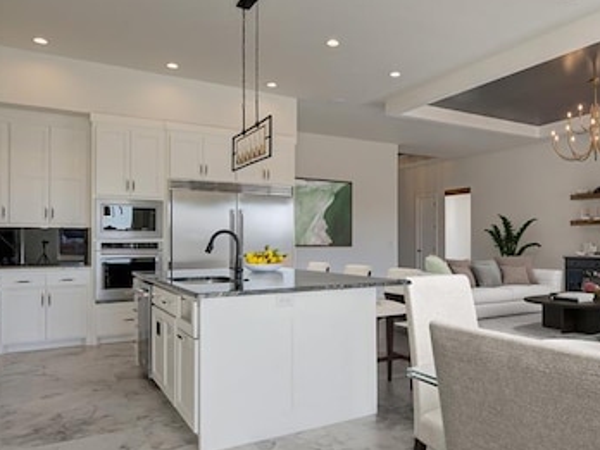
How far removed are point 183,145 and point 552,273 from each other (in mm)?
5051

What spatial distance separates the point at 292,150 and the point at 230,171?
2.94 ft

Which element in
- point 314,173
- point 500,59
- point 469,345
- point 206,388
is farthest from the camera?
point 314,173

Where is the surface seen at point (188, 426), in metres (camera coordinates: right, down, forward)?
(-0.63, 1.18, 2.88)

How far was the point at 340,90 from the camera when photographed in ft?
19.4

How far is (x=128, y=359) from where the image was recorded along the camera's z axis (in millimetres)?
4666

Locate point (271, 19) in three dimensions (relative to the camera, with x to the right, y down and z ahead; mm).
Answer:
(-213, -1679, 4183)

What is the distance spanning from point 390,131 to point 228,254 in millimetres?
3510

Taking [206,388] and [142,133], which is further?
[142,133]

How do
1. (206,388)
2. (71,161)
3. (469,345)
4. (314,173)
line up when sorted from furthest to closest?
1. (314,173)
2. (71,161)
3. (206,388)
4. (469,345)

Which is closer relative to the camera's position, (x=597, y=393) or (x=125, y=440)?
(x=597, y=393)

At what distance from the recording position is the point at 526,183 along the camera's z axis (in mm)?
8395

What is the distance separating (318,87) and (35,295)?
371 cm

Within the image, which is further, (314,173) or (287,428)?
(314,173)

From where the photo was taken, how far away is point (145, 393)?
11.9ft

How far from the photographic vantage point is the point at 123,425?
302 cm

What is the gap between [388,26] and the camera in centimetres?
426

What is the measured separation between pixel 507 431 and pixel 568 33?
429 cm

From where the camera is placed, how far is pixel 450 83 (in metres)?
5.34

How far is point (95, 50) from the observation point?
16.4 ft

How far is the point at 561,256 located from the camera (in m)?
7.78

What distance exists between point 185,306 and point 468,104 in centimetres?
494

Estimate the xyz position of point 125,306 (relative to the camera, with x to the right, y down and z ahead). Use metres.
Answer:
(-1.84, 0.88, 5.41)
